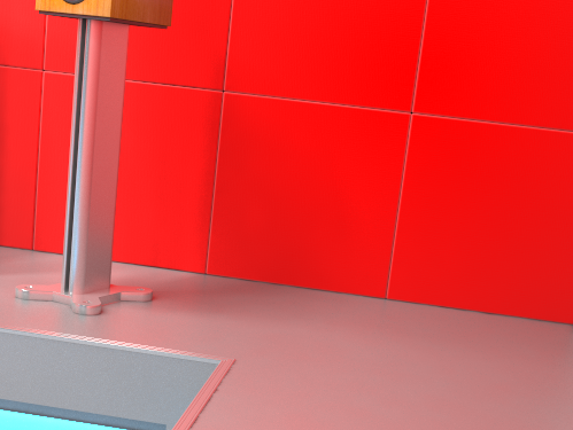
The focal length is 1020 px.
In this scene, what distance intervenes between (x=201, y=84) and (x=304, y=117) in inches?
11.4

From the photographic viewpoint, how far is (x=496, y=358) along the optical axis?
2.27m

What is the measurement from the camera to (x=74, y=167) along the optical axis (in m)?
2.30

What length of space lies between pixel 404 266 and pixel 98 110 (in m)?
0.94

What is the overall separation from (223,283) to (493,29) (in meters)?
0.95

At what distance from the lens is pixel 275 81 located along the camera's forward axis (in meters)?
2.71

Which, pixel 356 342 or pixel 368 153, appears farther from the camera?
pixel 368 153

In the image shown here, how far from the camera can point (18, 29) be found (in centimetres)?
279

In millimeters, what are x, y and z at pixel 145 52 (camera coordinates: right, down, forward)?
(-377, -432, 2750)

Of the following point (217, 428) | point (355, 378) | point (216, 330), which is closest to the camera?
point (217, 428)

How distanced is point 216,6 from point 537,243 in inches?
41.2

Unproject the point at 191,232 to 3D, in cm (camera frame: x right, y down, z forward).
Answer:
(-26, 5, 280)

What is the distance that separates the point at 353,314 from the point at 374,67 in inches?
25.6

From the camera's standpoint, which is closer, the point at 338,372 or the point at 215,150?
the point at 338,372

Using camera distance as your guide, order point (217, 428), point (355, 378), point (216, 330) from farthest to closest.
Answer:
point (216, 330), point (355, 378), point (217, 428)

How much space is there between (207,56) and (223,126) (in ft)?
0.61

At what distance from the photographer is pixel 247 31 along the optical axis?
2.71 metres

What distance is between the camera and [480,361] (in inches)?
87.6

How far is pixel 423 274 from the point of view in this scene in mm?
2729

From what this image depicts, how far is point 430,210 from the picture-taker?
106 inches

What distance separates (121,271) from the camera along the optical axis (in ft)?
8.96

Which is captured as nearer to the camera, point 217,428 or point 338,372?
point 217,428

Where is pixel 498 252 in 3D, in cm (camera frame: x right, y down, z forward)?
(56, 10, 270)
